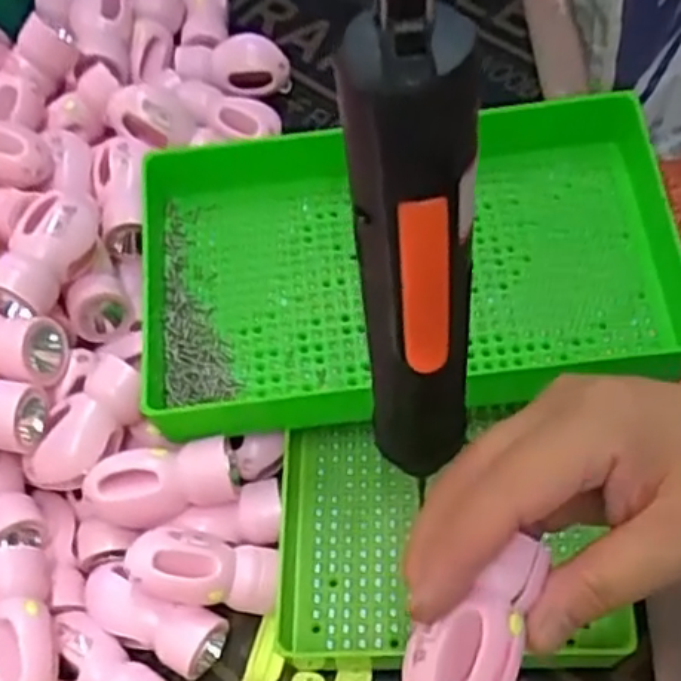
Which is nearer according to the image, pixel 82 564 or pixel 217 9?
pixel 82 564

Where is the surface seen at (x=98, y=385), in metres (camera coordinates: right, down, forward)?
(-0.108, 0.022, 0.400)

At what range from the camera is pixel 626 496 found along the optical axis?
0.272 metres

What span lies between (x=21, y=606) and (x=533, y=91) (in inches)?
17.08

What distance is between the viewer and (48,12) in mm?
573

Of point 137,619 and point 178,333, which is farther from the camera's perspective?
point 178,333

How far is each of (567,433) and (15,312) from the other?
0.873 ft

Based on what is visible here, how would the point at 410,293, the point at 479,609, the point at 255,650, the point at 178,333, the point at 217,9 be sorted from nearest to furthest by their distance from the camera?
the point at 410,293 → the point at 479,609 → the point at 255,650 → the point at 178,333 → the point at 217,9

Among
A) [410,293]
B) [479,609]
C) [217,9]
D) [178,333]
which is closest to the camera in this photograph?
[410,293]

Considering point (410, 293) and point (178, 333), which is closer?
point (410, 293)

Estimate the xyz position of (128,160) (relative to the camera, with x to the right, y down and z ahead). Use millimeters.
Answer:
(-110, -89, 483)

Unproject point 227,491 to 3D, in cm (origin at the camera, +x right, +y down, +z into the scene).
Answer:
(-5.0, 6.9, 38.7)

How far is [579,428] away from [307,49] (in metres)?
0.406

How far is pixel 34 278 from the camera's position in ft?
1.333

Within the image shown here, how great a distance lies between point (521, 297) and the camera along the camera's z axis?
0.424 meters

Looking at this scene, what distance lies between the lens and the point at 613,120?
0.457 meters

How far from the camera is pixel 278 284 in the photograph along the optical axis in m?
0.445

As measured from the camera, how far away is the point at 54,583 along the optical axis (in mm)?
385

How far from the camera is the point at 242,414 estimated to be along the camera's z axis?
38.3 cm

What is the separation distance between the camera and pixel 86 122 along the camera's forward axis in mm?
517

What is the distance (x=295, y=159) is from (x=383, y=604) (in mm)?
226

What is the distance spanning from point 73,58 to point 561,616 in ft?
1.363
